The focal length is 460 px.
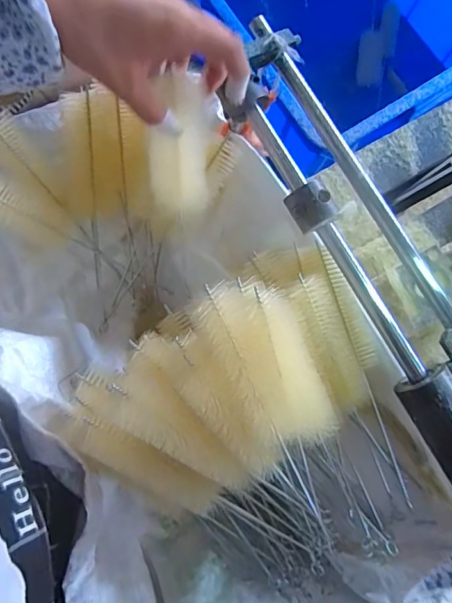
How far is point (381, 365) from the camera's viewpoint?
43.1 centimetres

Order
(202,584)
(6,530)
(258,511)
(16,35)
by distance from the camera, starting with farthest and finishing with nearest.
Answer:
1. (202,584)
2. (258,511)
3. (6,530)
4. (16,35)

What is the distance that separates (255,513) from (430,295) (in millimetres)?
235

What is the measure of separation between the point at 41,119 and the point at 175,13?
0.290 metres

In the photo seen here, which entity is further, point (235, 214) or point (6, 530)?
point (235, 214)

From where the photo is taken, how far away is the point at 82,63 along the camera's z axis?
249 mm

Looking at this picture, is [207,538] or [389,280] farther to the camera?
[207,538]

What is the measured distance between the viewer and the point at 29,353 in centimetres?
39.7

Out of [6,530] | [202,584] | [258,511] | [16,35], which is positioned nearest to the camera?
[16,35]

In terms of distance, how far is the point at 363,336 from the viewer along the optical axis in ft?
1.422

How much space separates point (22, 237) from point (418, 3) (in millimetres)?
835

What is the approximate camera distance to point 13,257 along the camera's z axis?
0.463 meters

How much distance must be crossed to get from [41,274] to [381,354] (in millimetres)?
344

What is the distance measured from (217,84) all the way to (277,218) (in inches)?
7.06

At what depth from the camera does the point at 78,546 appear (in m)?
0.369

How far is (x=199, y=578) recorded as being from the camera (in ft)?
1.510

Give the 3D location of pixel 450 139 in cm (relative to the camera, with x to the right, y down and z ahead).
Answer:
(25.1, -18.5, 50.0)

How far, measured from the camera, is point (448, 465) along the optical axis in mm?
368

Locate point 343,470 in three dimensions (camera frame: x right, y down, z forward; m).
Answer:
(0.105, 0.146, 0.440)

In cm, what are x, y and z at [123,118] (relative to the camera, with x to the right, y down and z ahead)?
(-9.6, -17.4, 41.0)

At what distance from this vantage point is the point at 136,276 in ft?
1.610

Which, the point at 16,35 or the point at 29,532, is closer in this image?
the point at 16,35

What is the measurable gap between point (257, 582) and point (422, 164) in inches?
18.07
